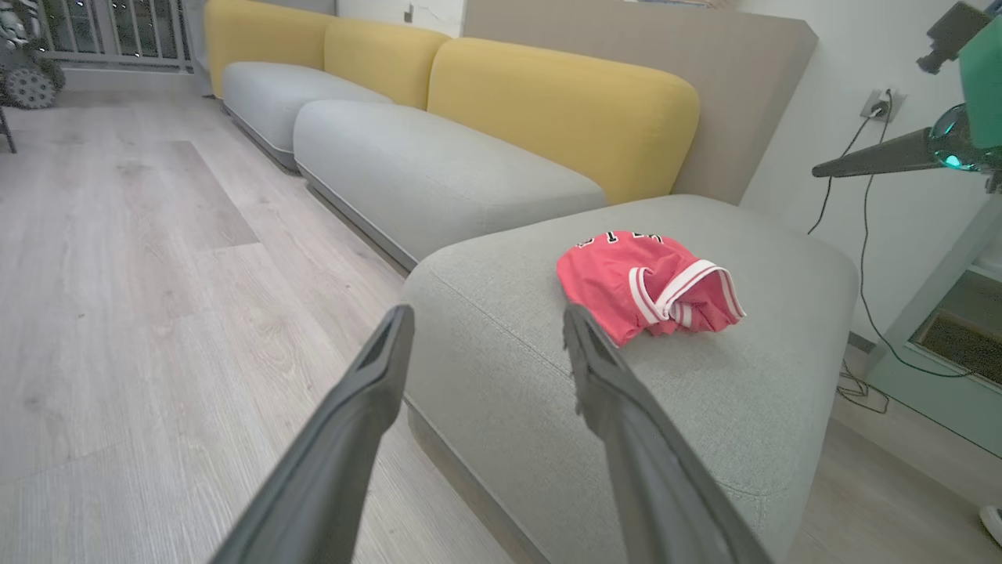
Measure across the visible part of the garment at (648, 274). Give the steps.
Actual size ≈ 12.4 cm
Opposite edges: (642, 234), (657, 335)
Apparent size = √((657 − 642)² + (335 − 234)²) = 102 px
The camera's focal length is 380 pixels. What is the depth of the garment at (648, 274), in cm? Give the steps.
Depth = focal length × actual size / apparent size = 380 × 12.4 / 102 = 46.2 cm
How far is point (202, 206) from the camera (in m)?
1.308
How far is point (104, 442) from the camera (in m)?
0.569
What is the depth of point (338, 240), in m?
1.276
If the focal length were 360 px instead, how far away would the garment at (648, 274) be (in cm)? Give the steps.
Depth = focal length × actual size / apparent size = 360 × 12.4 / 102 = 43.8 cm
